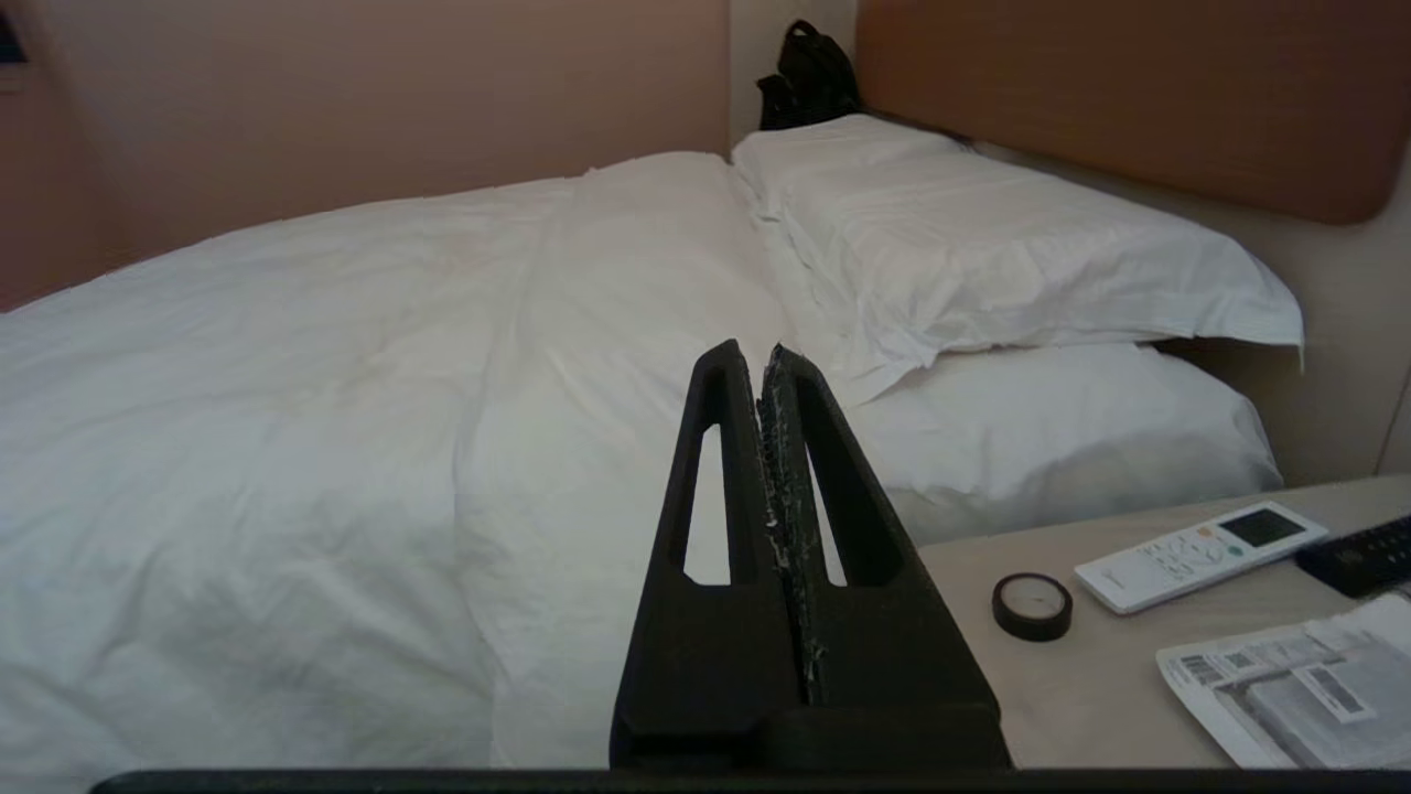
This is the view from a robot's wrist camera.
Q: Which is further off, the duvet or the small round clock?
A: duvet
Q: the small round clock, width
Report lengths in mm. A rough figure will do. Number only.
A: 55
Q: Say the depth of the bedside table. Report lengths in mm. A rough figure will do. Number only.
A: 477
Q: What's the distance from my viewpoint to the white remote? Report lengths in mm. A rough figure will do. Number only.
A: 542
